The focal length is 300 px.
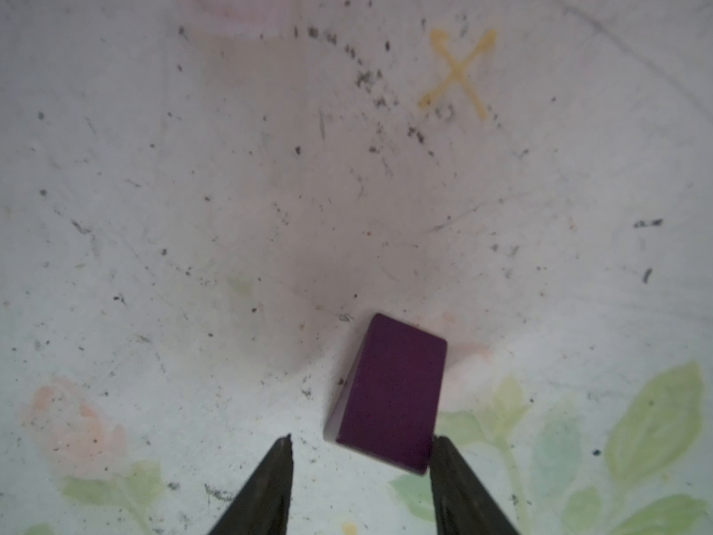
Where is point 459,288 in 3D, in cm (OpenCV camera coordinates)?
(3.6, 0.7, 10.3)

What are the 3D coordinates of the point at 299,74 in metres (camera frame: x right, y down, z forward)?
(-0.017, -0.053, 0.092)

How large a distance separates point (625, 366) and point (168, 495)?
19.8 centimetres

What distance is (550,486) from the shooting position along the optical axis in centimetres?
11.9

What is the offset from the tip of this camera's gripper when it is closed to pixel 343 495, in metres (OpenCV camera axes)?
(-0.006, 0.039, 0.036)

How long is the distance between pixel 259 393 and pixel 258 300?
0.122ft

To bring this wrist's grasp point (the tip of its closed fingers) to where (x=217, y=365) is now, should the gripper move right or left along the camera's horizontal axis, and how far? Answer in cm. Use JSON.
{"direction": "left", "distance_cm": 5.5}

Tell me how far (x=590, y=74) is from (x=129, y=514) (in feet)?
0.801

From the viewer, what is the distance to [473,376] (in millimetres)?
110

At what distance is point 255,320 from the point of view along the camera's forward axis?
0.111m

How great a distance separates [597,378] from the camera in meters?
0.107

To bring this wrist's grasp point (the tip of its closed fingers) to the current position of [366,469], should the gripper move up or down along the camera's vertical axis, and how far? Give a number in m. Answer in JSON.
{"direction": "down", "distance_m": 0.025}

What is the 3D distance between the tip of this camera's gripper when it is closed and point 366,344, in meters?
0.032

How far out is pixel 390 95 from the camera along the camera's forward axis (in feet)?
0.299

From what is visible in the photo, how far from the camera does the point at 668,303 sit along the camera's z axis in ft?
0.325

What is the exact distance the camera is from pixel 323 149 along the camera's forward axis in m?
0.096

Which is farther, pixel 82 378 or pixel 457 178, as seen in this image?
pixel 82 378

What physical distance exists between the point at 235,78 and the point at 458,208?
0.078m

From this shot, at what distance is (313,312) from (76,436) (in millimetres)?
122

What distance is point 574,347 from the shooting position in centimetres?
10.5

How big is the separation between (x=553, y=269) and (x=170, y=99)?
5.22 inches

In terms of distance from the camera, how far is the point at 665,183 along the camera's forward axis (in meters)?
0.091

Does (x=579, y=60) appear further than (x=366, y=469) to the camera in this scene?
No

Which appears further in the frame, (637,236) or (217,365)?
(217,365)

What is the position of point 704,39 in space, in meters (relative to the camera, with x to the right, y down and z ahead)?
(0.094, -0.058, 0.083)
